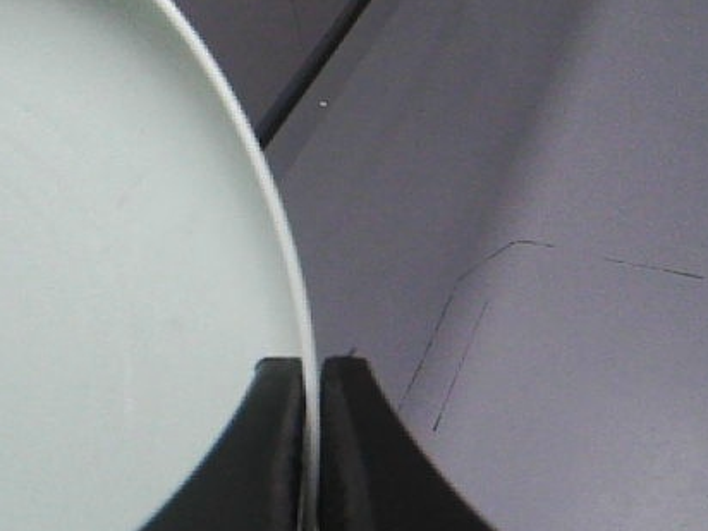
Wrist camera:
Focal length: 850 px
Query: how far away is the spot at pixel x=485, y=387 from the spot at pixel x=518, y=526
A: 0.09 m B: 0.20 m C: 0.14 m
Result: B
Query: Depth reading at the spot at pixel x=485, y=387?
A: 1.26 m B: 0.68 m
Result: A
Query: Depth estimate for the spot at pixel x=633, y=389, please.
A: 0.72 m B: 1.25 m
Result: B
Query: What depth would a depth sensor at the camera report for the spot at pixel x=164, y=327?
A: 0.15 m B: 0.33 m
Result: A
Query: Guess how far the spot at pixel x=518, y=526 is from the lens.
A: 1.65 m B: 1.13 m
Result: B
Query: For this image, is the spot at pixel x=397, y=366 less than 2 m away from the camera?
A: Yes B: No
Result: A
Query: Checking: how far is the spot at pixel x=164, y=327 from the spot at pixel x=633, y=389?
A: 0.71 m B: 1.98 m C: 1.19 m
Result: C
